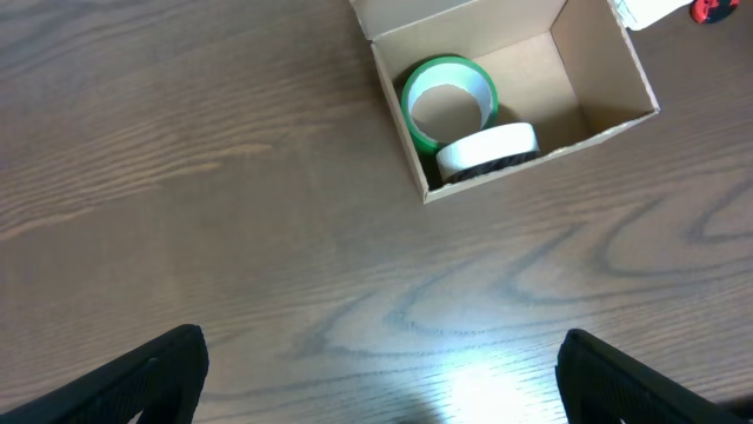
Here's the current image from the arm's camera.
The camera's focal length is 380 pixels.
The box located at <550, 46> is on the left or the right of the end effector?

Should be right.

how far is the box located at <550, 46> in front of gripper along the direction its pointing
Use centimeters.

36.6cm or so.

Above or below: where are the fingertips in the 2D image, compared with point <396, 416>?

In the 2D image, the fingertips are above point <396, 416>.

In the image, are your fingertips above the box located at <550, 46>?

No.

